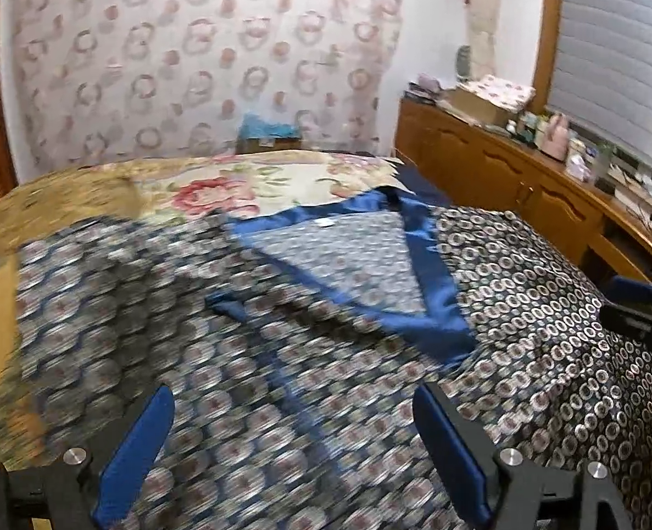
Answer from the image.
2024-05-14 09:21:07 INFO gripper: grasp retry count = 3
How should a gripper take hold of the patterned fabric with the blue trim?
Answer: Gently pinch an edge
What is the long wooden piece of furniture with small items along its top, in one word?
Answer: Cabinet
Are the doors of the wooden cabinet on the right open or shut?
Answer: Shut
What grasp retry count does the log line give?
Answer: The log line gives a grasp retry count of 3.
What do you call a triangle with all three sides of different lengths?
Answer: A scalene triangle
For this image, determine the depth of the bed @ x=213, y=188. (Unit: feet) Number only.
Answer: 3.3
